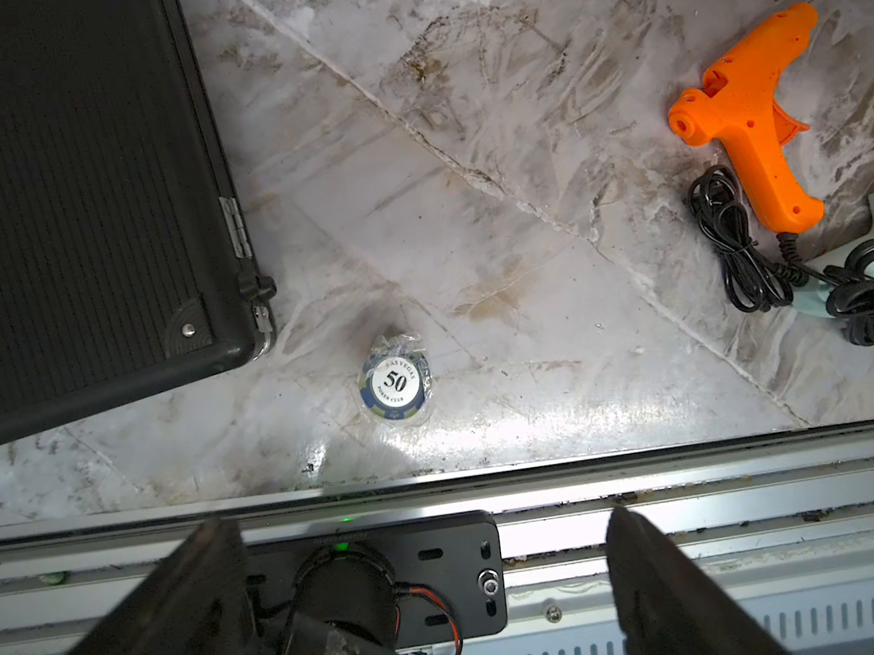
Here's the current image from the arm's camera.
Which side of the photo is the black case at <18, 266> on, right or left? left
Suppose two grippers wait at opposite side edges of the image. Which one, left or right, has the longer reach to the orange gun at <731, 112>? left
